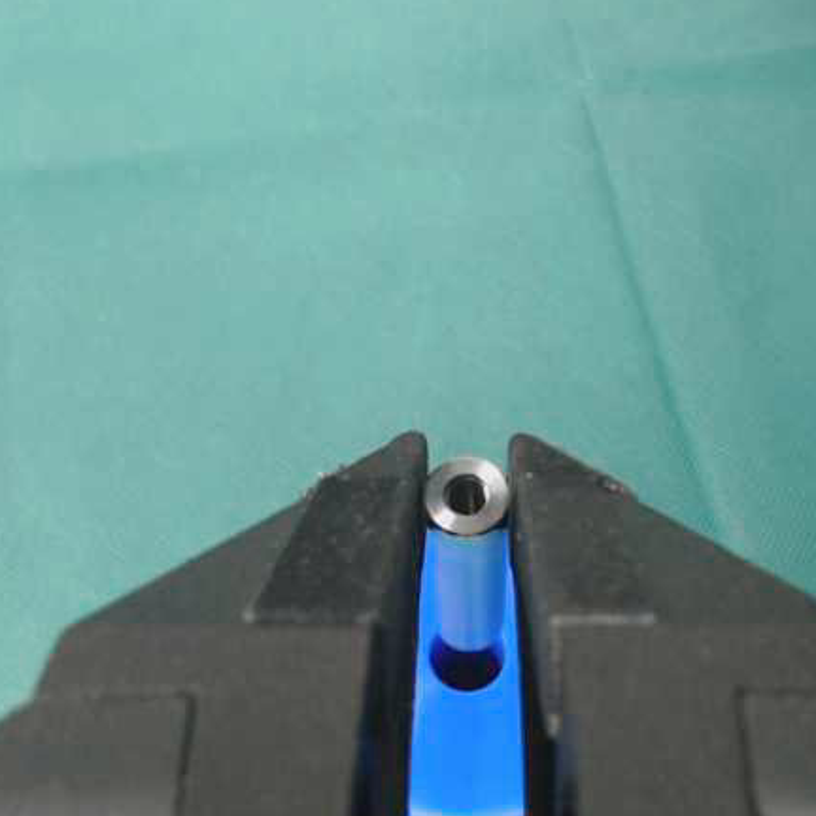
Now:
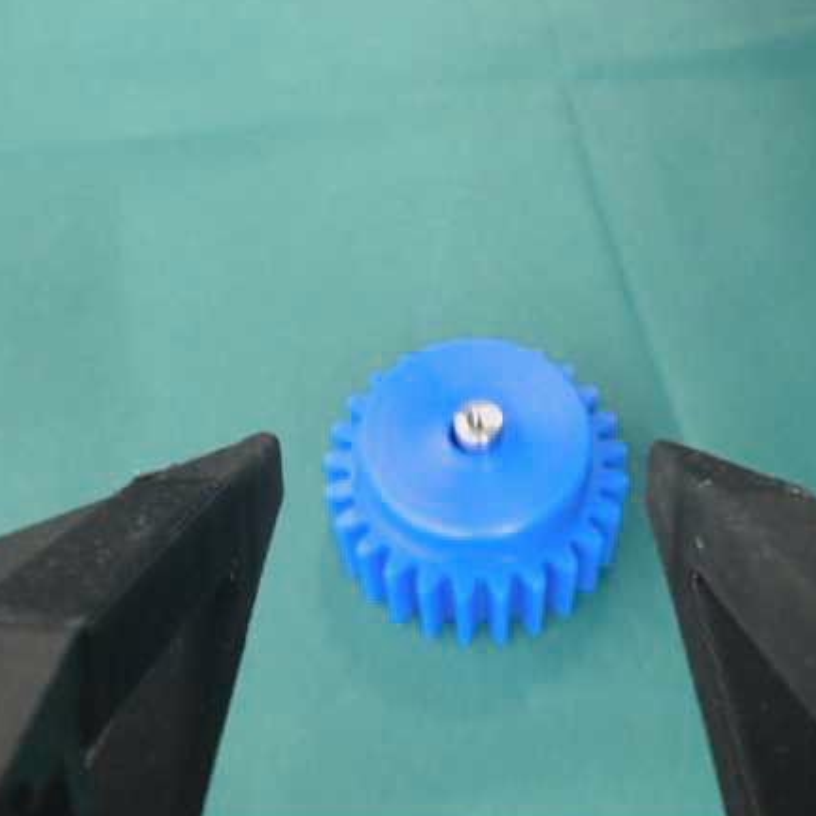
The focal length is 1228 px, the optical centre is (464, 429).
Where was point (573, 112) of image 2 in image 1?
[596, 137]
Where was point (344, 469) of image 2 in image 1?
hidden
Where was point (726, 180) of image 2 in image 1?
[791, 233]
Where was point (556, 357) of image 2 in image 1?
hidden
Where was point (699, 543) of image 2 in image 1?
on the gripper
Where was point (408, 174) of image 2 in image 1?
[386, 221]
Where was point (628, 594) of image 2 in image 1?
out of view
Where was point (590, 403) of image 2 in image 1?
hidden
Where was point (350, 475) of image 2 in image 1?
hidden
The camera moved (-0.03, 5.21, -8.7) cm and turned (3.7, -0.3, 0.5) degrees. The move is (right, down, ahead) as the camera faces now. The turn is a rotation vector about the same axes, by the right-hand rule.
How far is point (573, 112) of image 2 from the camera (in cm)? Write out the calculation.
Match in image 1: (596, 137)
Lens distortion: small
With the camera's turn undone = (596, 137) rotated by (-3.7, 0.3, -0.5) degrees = (599, 218)
Shift in y = 218 - 112 = 106 px
Pixels from centre = 218 - 429 = -211 px
Depth = (focal length * move down - pixels from centre * move ahead) / shift = (1228 * 5.21 - (-211) * (-8.7)) / 106 = (6397.88 - 1835.7) / 106 = 4562.18 / 106 = 43.0 cm
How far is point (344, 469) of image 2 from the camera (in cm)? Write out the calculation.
Match in image 1: hidden, so can't triangulate
Estimated depth: about 31.9 cm
